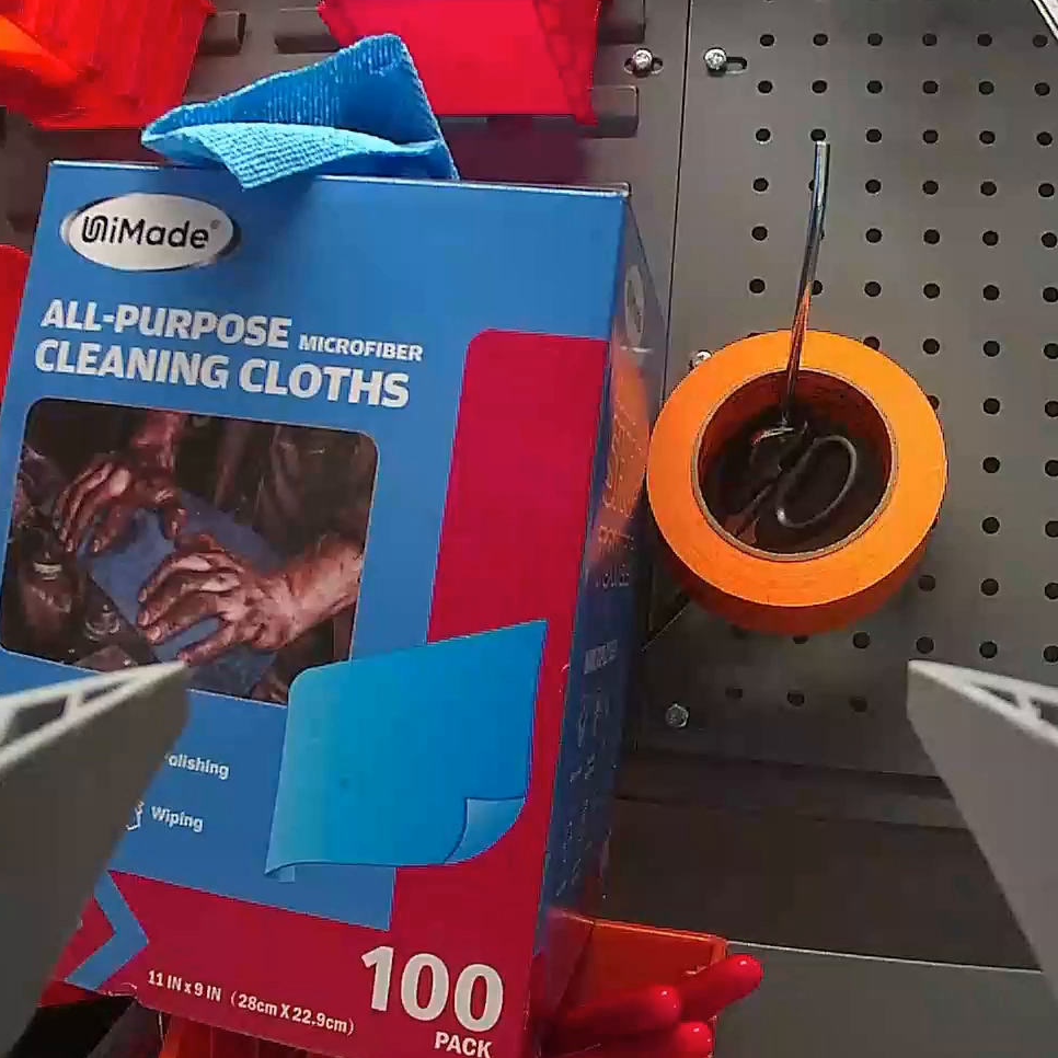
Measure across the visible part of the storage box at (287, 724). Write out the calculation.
Actual size: about 23.2 cm
Opposite edges: (250, 1033), (355, 179)
Size in pixels = sqrt((355 - 250)^2 + (1033 - 179)^2) = 860 px
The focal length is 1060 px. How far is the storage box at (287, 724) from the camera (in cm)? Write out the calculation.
Depth = focal length * actual size / size in pixels = 1060 * 23.2 / 860 = 28.6 cm
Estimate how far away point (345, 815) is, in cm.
26.9
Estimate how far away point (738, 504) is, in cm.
42.4
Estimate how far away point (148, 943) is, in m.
0.27
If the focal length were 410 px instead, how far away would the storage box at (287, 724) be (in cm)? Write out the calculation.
Depth = focal length * actual size / size in pixels = 410 * 23.2 / 860 = 11.1 cm
